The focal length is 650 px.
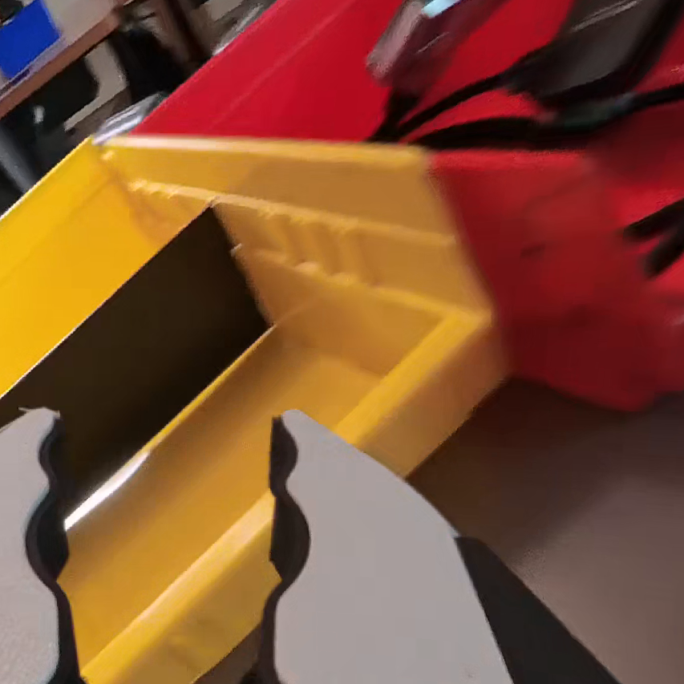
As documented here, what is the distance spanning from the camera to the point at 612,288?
198 mm

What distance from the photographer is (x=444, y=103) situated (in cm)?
39.1

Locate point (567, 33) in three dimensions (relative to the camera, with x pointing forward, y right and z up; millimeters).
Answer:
(332, 84, 122)

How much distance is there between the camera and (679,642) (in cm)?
18.3

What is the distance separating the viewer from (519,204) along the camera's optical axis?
195 mm

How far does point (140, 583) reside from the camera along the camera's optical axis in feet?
0.804

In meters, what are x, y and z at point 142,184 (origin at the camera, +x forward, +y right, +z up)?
(0.366, -0.115, 0.086)

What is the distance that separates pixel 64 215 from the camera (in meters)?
0.383

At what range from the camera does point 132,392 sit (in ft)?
0.984

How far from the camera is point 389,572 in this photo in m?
0.086

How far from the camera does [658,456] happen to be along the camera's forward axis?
0.228 m
